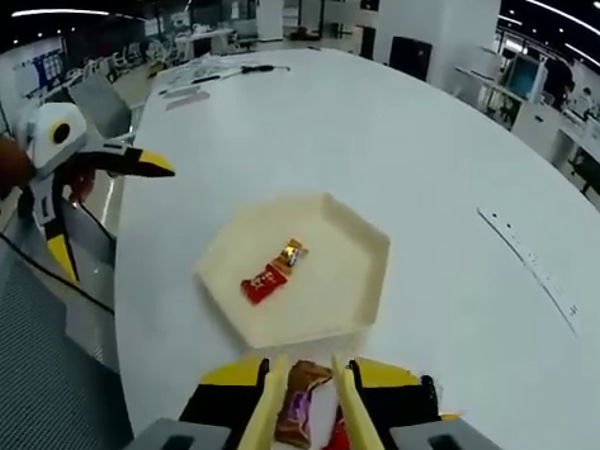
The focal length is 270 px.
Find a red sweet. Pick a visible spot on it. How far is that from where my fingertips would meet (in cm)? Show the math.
Where the fingertips would meet: pixel (334, 354), depth ~ 12.8 cm
Red sweet: pixel (258, 288), depth ~ 28.5 cm
Ahead = object depth - fingertip depth = 28.5 - 12.8 = 15.7 cm
Right of the fingertips ~ -6.9 cm
Down from the fingertips ~ -0.8 cm
Straight-line distance = sqrt(ahead**2 + right**2 + down**2) = sqrt(15.7**2 + (-6.9)**2 + (-0.8)**2) = 17.2 cm
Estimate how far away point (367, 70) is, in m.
1.060
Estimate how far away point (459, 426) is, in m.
0.053
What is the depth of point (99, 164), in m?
0.236
